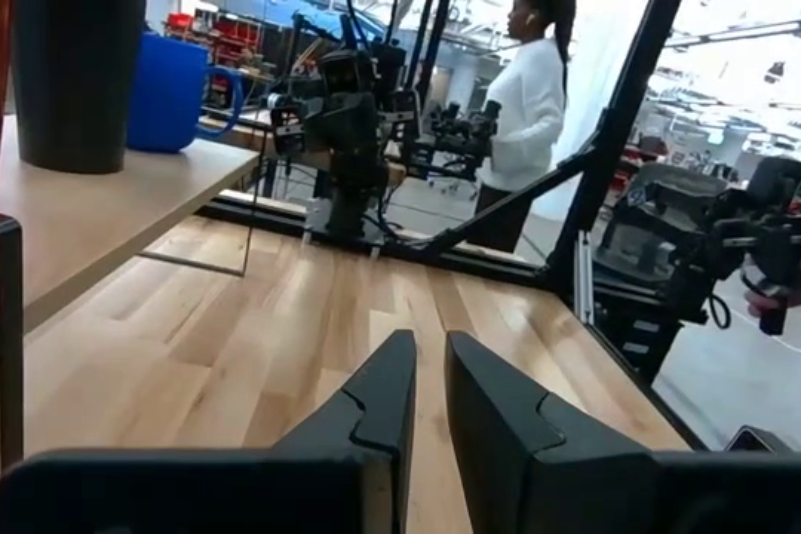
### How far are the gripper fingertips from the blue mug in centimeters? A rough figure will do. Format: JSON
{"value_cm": 39}

